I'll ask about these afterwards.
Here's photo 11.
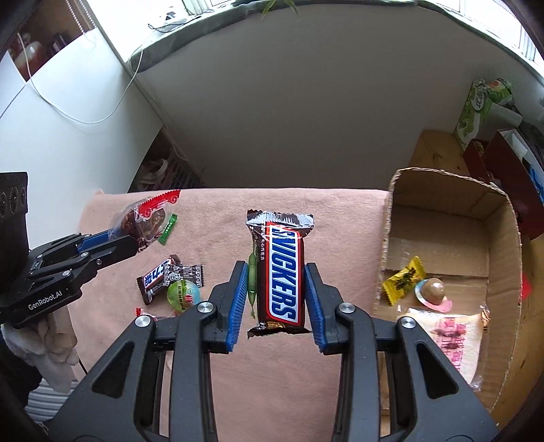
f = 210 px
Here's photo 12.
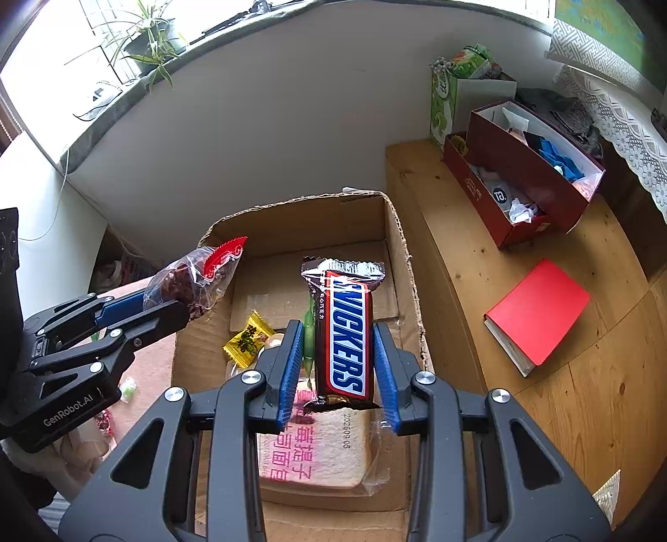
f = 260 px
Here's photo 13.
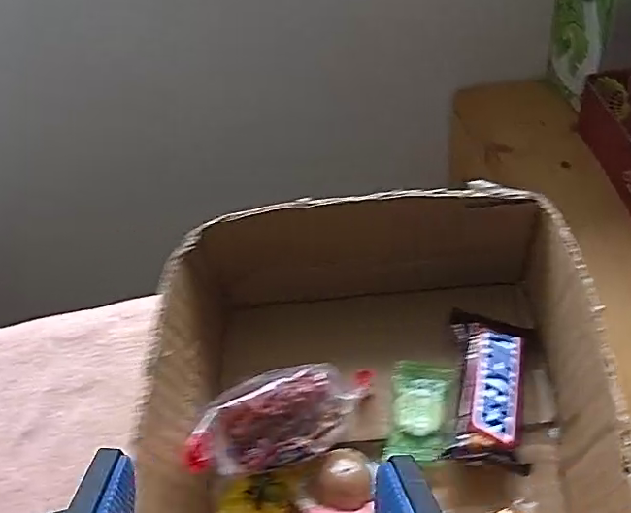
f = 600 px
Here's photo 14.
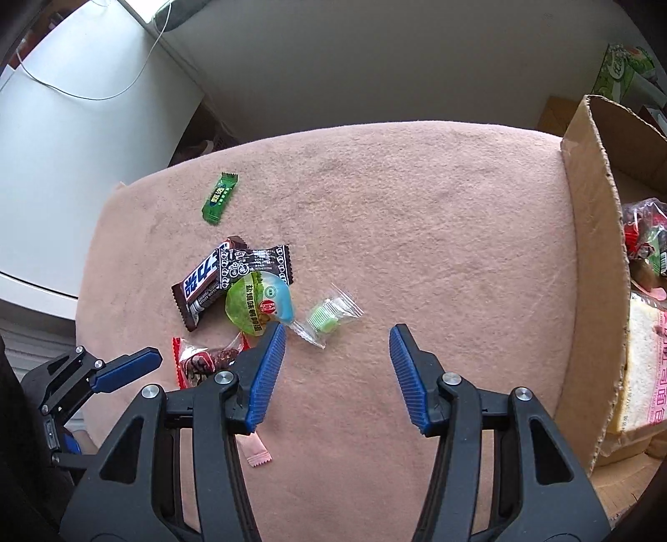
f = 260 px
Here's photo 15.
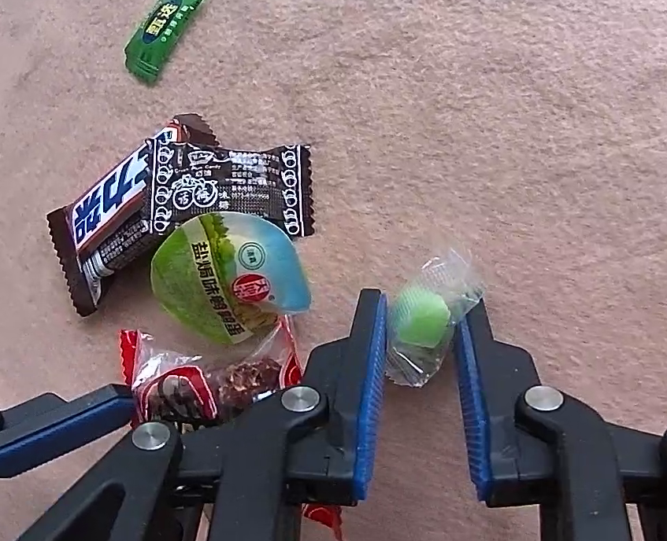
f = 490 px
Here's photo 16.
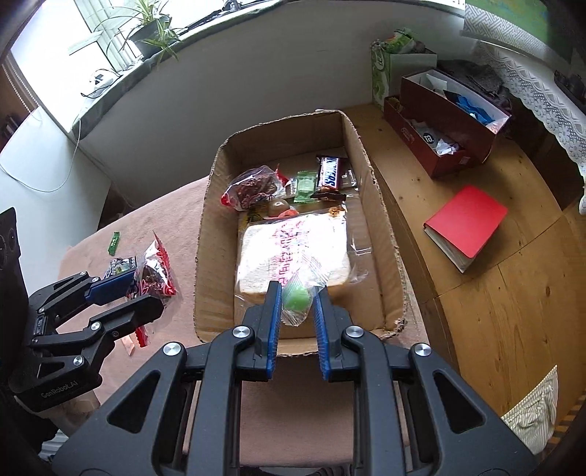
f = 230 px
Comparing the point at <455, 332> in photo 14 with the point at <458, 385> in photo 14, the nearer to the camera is the point at <458, 385> in photo 14.
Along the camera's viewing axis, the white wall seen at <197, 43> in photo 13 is 66cm out.
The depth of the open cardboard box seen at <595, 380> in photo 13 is 21cm.
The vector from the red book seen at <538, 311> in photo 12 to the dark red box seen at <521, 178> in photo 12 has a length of 27cm.
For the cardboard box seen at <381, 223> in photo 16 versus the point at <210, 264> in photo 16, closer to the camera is the cardboard box seen at <381, 223> in photo 16.
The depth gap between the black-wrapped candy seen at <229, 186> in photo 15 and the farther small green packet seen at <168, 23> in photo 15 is 3cm.
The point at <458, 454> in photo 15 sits 12cm from the camera.
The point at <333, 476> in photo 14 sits 12cm from the camera.
